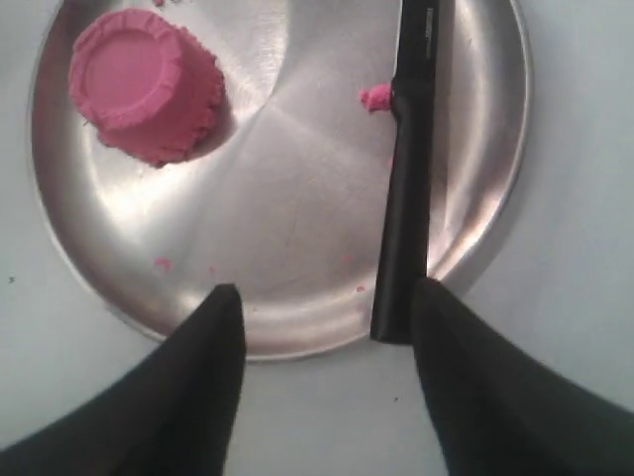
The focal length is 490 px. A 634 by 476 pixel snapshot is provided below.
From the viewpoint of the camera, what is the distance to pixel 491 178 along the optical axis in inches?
9.51

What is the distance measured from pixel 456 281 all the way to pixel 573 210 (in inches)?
2.56

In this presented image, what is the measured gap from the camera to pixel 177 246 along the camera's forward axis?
259mm

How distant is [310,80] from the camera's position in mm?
262

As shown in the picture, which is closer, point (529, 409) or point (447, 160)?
point (529, 409)

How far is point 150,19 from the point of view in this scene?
0.243m

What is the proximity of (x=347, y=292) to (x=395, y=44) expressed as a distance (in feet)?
0.431

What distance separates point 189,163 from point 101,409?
0.666ft

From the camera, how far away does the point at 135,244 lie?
0.861 feet

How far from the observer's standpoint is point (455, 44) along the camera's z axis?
0.829ft

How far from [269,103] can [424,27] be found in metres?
0.090

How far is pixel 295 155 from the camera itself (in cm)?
25.6

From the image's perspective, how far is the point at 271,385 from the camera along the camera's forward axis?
9.42 inches

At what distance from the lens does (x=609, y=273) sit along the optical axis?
0.749 feet

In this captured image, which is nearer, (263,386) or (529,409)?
(529,409)

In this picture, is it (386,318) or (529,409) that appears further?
(386,318)

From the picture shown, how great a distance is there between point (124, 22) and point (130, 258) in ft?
0.393

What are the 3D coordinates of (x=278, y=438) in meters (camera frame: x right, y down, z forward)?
(-0.018, 0.106, 0.235)

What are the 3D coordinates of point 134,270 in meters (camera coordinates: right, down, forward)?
(-0.096, 0.029, 0.259)

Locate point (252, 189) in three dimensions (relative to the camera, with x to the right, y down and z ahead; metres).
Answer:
(-0.034, -0.014, 0.257)

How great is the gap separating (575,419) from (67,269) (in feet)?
0.863
